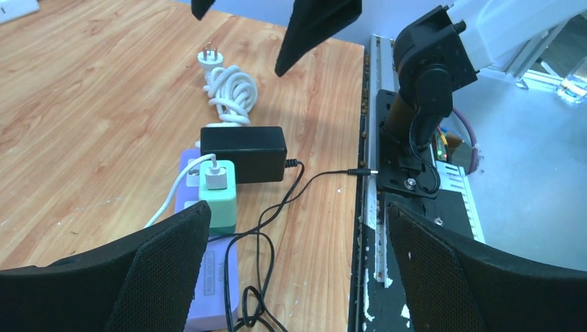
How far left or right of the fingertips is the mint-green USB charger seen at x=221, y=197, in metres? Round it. About 0.05 m to the left, I think.
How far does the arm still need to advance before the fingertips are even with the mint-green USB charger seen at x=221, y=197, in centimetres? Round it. Roughly 3 cm ahead of the tips.
